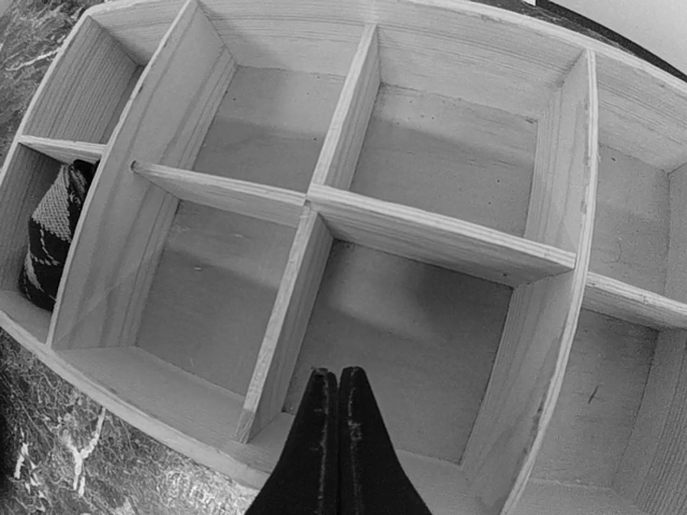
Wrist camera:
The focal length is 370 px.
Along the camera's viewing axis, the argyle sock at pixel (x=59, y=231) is 12.2 cm out.
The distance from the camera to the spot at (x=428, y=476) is 10.6 cm.
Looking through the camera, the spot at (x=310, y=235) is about 10.5 cm away.
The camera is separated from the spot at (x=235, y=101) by 16.5 cm.
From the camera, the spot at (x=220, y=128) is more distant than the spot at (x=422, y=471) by 5.4 cm.
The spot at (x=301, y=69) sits 15.9 cm from the camera.
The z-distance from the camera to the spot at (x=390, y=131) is 14.9 cm.
